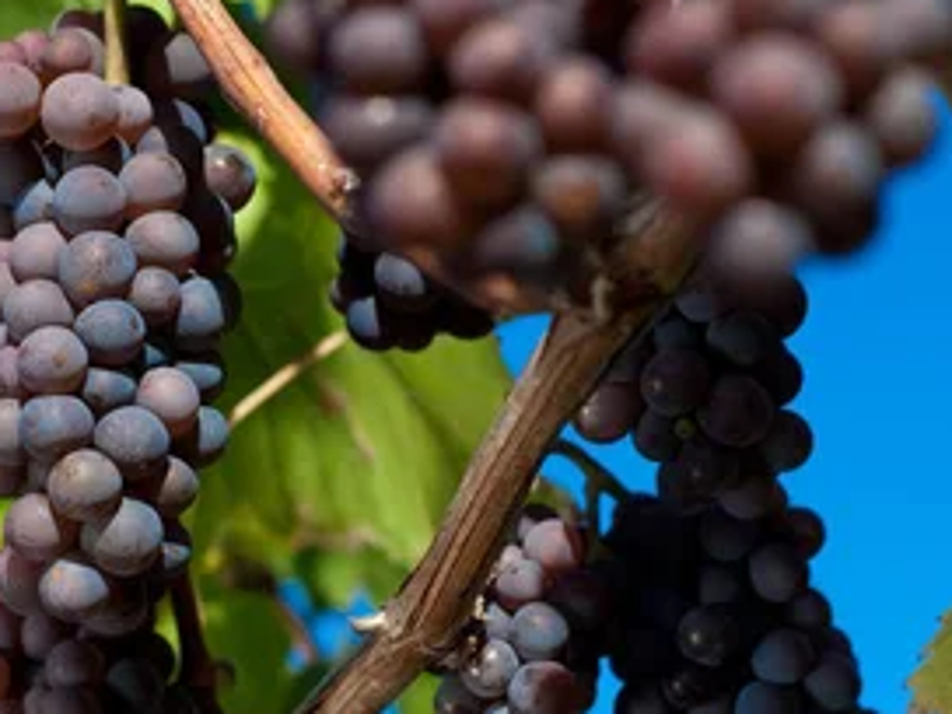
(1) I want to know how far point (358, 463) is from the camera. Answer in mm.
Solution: 751
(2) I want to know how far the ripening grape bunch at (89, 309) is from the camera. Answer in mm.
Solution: 532
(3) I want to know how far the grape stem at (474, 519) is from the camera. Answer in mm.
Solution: 503
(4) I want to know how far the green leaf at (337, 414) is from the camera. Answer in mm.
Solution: 743
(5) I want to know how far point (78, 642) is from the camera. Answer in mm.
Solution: 560
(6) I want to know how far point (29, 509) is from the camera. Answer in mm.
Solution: 535
